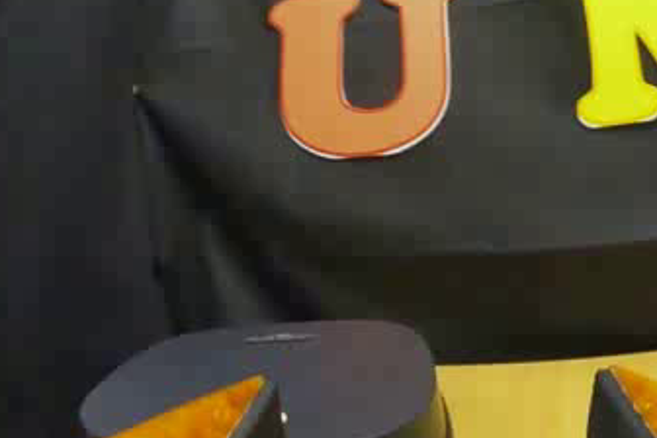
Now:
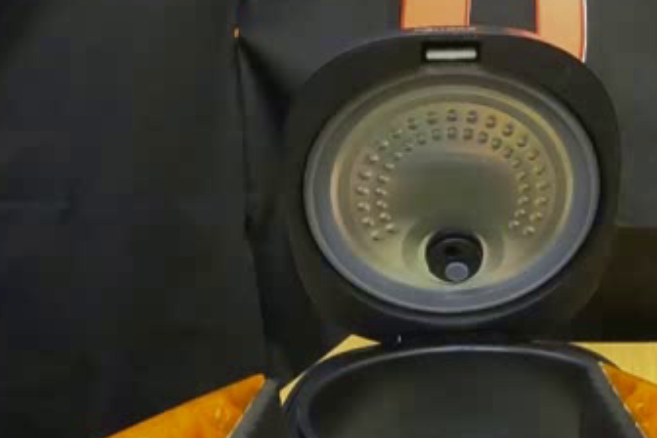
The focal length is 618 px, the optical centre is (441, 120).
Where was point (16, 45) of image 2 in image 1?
out of view
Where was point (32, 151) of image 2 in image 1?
out of view
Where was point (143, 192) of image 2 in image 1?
[57, 240]
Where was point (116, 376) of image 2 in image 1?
[47, 415]
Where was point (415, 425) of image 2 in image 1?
out of view
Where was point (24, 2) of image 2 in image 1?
out of view
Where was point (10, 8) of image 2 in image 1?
out of view
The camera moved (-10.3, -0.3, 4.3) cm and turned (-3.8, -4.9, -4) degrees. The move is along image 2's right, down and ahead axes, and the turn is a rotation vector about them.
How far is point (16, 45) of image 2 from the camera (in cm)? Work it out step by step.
Same point in image 1: out of view, so can't triangulate
Depth ≈ 72.1 cm
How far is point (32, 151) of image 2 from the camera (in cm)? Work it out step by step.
Same point in image 1: out of view, so can't triangulate
Depth ≈ 73.7 cm
